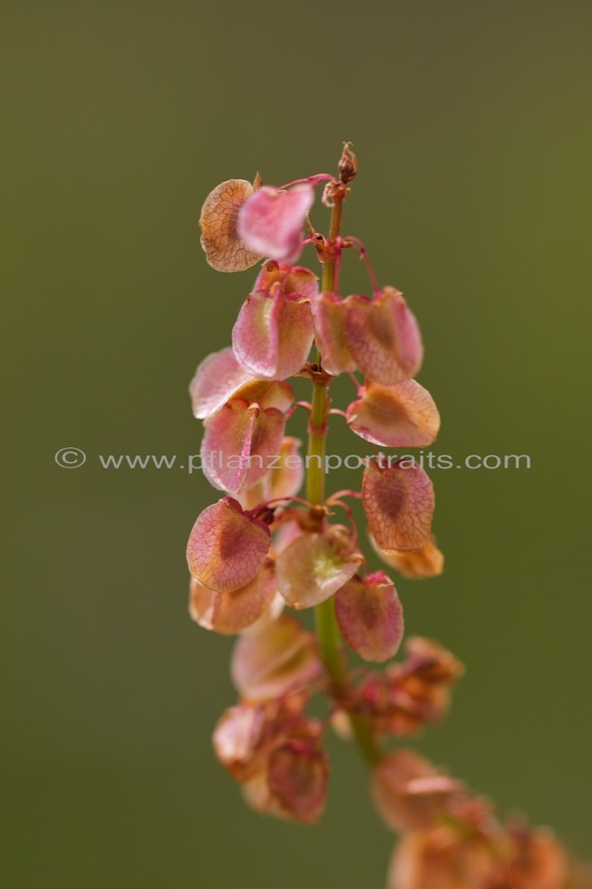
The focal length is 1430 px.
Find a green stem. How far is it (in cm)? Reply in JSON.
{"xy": [316, 499], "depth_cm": 7.1}
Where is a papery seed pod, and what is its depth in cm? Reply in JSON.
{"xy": [383, 336], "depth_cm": 6.4}
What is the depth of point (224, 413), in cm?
7.0
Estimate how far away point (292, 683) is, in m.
0.08
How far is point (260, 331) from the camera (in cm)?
6.6
